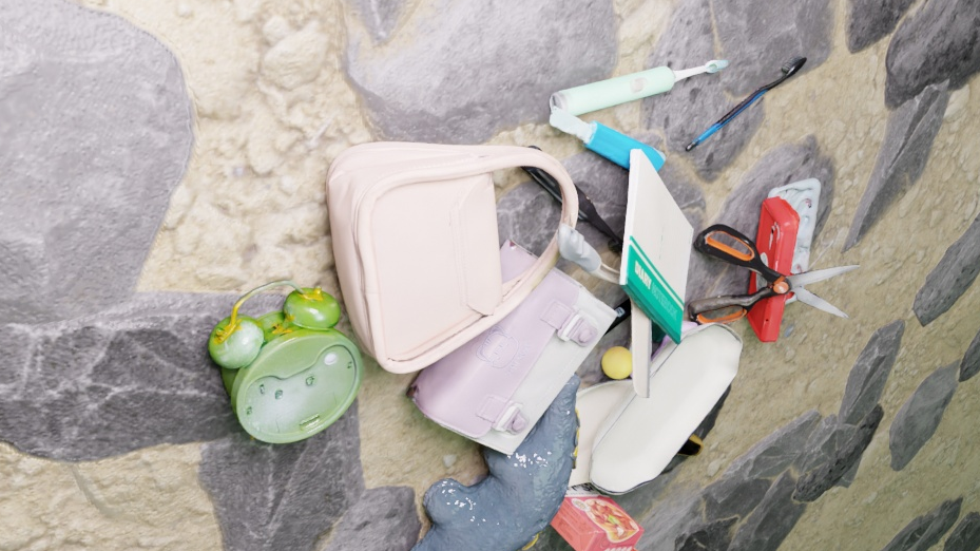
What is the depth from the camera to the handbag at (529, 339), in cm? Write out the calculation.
Edges: (563, 272), (458, 434)
Real size parallel to the image plane: about 20.2 cm
Size in pixels = sqrt((563 - 458)^2 + (434 - 272)^2) = 193 px
Focal length: about 970 px
Distance from the camera = focal length * real size / size in pixels = 970 * 20.2 / 193 = 101.5 cm
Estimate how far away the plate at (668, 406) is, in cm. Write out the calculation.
Edges: (725, 326), (594, 488)
Real size parallel to the image plane: about 26.8 cm
Size in pixels = sqrt((725 - 594)^2 + (488 - 326)^2) = 208 px
Distance from the camera = focal length * real size / size in pixels = 970 * 26.8 / 208 = 125.0 cm
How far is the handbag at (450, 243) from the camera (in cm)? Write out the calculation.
Edges: (327, 214), (577, 214)
Real size parallel to the image plane: about 22.3 cm
Size in pixels = 577 - 327 = 250 px
Distance from the camera = focal length * real size / size in pixels = 970 * 22.3 / 250 = 86.5 cm
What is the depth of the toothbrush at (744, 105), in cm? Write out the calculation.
Edges: (687, 151), (804, 57)
Real size parallel to the image plane: about 17.3 cm
Size in pixels = sqrt((804 - 687)^2 + (151 - 57)^2) = 150 px
Distance from the camera = focal length * real size / size in pixels = 970 * 17.3 / 150 = 111.9 cm
